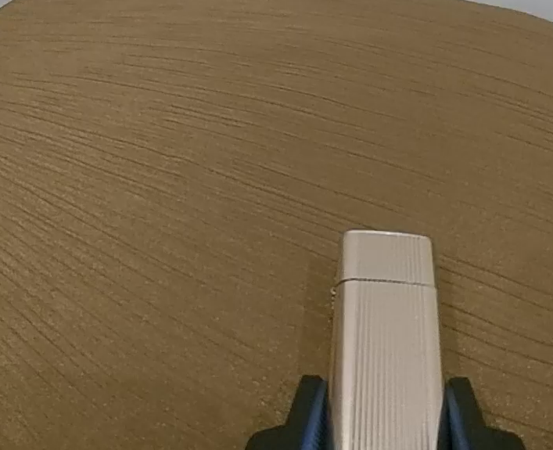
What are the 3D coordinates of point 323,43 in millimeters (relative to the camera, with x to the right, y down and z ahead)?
(24, -109, 276)

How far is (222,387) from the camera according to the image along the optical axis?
0.424 feet

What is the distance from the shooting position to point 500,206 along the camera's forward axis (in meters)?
0.164

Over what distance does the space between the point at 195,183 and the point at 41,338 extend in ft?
0.281

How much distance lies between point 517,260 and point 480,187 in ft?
0.123

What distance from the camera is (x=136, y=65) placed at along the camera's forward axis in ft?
0.950

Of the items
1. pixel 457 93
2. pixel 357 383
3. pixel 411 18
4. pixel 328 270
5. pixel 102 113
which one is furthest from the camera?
pixel 411 18

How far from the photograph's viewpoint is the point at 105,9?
0.405m

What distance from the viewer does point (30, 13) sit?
1.543ft

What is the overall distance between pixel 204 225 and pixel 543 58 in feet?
0.726

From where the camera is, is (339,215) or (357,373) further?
(339,215)

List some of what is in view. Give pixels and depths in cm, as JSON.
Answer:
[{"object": "ribbed silver lighter", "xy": [385, 350], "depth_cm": 11.1}]

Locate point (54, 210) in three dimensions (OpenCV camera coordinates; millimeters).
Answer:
(-99, -8, 198)

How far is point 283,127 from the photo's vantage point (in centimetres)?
21.4

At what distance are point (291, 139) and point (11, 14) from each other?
50.5 centimetres

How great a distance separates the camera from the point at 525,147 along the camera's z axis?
186mm

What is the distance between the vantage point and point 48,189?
209 millimetres

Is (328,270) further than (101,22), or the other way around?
(101,22)
